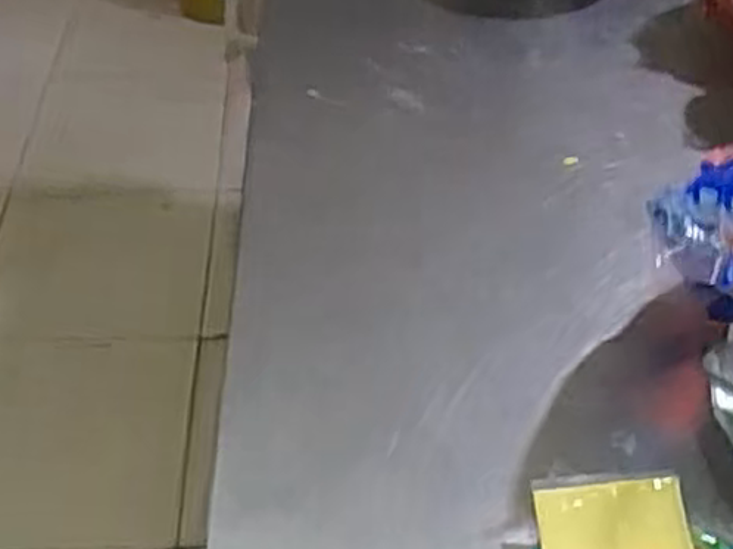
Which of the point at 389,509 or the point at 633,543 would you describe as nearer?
the point at 633,543

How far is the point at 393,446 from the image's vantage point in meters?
0.617

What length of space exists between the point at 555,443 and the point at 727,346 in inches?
4.56

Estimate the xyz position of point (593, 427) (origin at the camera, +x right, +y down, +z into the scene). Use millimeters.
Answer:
(137, 93, 611)

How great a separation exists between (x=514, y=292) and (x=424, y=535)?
20.4 centimetres

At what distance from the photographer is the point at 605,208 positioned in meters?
0.757

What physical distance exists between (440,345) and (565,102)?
0.296 m

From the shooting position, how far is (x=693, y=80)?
34.74 inches

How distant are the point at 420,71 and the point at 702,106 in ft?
0.833

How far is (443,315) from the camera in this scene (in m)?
0.696

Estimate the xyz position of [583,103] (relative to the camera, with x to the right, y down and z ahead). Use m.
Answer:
(0.187, -0.147, 0.862)

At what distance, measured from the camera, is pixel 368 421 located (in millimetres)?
637

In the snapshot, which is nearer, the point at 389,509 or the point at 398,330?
the point at 389,509

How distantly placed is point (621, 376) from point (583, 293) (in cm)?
7.7

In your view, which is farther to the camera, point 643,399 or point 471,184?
point 471,184

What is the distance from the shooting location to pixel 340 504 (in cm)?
58.9

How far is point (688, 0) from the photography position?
3.313 feet

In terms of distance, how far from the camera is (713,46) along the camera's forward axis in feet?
2.865

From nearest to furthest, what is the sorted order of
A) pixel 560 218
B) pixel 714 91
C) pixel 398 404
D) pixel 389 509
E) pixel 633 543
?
1. pixel 633 543
2. pixel 389 509
3. pixel 398 404
4. pixel 560 218
5. pixel 714 91

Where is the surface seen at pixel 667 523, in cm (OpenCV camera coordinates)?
(15.2, 12.6, 51.0)

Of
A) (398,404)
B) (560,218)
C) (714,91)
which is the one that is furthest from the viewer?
(714,91)

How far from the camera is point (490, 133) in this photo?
2.712 feet

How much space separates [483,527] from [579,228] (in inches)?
10.66
